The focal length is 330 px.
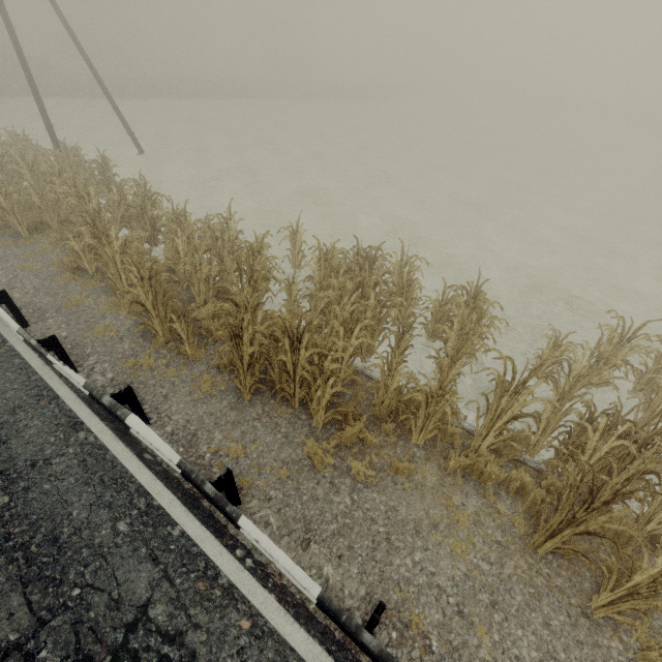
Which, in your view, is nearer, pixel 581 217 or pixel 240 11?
pixel 581 217

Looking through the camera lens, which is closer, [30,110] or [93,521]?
[93,521]

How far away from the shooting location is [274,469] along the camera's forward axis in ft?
15.7

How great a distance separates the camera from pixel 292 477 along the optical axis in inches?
185

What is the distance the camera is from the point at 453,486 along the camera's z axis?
187 inches

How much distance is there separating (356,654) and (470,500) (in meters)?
2.30

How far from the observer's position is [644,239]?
1420 centimetres

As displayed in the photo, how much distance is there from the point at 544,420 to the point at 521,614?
2682 millimetres

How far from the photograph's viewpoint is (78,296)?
736cm

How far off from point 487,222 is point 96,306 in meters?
14.7

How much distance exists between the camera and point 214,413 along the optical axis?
5.45m

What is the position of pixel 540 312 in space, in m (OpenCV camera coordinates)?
(5.85, -0.51, 9.24)

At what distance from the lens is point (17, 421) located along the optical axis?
16.1ft

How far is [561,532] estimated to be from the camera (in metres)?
3.79

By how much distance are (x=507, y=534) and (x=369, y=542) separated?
1.77 metres

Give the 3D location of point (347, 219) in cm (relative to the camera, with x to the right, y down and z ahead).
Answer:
(67, -464, 1382)

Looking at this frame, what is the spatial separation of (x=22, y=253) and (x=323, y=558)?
10680mm

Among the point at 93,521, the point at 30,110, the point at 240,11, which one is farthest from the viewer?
the point at 240,11

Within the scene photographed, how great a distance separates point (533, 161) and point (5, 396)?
31.1 meters

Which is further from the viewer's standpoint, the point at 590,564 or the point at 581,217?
the point at 581,217

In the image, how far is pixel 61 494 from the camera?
4.15 metres

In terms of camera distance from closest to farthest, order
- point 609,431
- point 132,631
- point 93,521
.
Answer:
point 132,631, point 93,521, point 609,431
